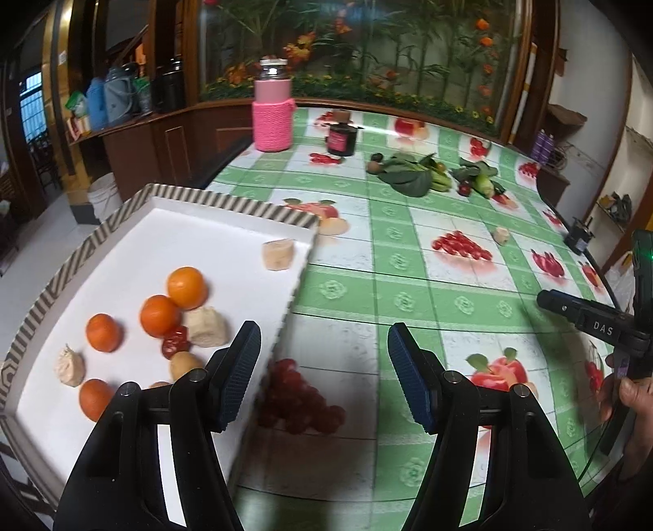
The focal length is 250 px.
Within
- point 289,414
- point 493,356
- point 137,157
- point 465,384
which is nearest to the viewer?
point 465,384

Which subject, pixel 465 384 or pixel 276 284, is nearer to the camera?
pixel 465 384

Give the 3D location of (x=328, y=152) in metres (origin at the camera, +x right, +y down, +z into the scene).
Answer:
(0.009, -0.229, 0.467)

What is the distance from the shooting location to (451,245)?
0.290 metres

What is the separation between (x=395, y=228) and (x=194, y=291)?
236 mm

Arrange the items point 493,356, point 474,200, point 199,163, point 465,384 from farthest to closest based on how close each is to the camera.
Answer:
point 199,163 > point 474,200 > point 493,356 > point 465,384

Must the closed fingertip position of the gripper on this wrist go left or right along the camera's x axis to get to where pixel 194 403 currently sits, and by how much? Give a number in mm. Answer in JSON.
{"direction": "left", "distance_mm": 38}

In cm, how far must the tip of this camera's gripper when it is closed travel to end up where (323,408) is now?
6.4

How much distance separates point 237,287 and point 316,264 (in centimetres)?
8.1

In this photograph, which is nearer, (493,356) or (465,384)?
(465,384)

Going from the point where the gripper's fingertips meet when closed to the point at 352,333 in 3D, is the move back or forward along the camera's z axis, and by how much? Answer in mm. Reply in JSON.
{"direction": "forward", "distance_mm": 64}

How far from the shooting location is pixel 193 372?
73 mm

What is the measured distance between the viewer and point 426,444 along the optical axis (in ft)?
0.436

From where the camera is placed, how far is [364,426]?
5.64 inches

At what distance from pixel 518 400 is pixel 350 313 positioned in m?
0.159

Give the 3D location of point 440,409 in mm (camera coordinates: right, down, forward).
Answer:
(37, 45, 64)

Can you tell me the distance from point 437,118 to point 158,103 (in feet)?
4.998

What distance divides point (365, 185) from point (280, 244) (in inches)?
8.10

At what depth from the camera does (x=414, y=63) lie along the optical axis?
94.1 cm

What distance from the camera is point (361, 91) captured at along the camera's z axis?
3.496 ft

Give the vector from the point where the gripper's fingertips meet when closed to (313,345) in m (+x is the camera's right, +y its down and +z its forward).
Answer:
(-0.007, 0.025, 0.054)

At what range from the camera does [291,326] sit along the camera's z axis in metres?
0.195

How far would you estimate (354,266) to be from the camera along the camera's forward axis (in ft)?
0.821

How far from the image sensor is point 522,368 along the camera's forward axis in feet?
0.560

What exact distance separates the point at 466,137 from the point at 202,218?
62.8 cm

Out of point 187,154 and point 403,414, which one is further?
point 187,154

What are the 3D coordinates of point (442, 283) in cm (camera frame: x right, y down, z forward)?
(12.5, 1.8, 24.4)
